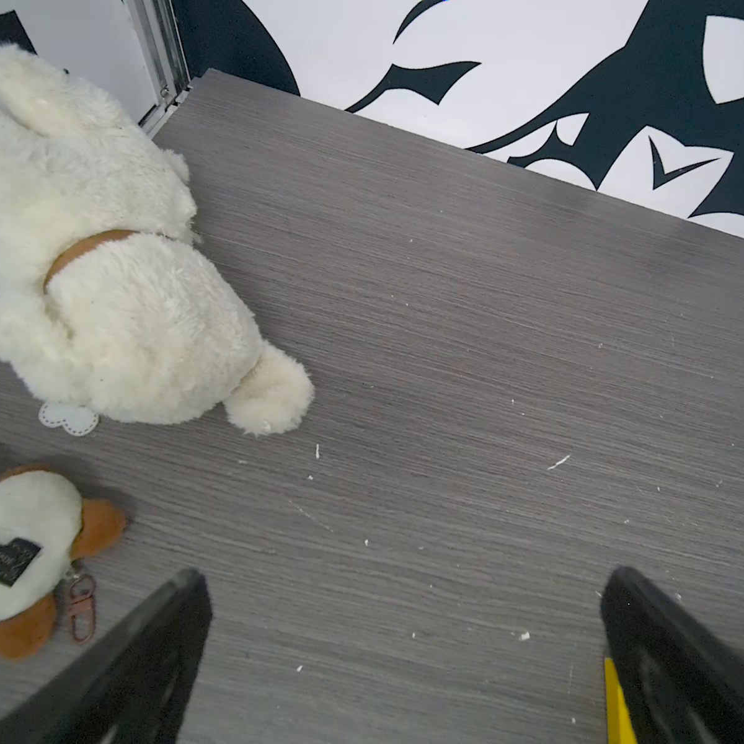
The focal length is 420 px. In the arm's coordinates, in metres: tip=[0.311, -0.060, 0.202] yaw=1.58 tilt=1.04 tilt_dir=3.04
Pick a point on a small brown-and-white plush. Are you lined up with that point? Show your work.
Small brown-and-white plush: at (0, 538)
Going straight down, the gripper lands at: (338, 624)
Error right in the picture ≈ -0.181 m
Error up in the picture ≈ 0.035 m
Picture right, in the arm's axes = (cos(yaw), sin(yaw)) = (cos(1.58), sin(1.58)) = (-0.009, 1.000)
Picture up, in the arm's axes = (-sin(yaw), cos(yaw)) = (-1.000, -0.009)
Move = error right × picture right + error up × picture up = -0.181 × (-0.009, 1.000) + 0.035 × (-1.000, -0.009) = (-0.033, -0.181) m
Goal = tip + move = (0.311, -0.060) + (-0.033, -0.181) = (0.278, -0.241) m
Length of the move = √((-0.033)² + (-0.181)²) = 0.184 m
Lined up (within 0.02 m)? 0.184 ≥ 0.02, so no
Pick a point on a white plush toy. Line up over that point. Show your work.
White plush toy: at (116, 321)
Going straight down, the gripper lands at: (338, 624)
Error right in the picture ≈ -0.130 m
Error up in the picture ≈ 0.123 m
Picture right, in the arm's axes = (cos(yaw), sin(yaw)) = (cos(1.58), sin(1.58)) = (-0.009, 1.000)
Picture up, in the arm's axes = (-sin(yaw), cos(yaw)) = (-1.000, -0.009)
Move = error right × picture right + error up × picture up = -0.130 × (-0.009, 1.000) + 0.123 × (-1.000, -0.009) = (-0.122, -0.131) m
Goal = tip + move = (0.311, -0.060) + (-0.122, -0.131) = (0.189, -0.191) m
Length of the move = √((-0.122)² + (-0.131)²) = 0.179 m
Lined up already (within 0.02 m)? 0.179 ≥ 0.02, so no
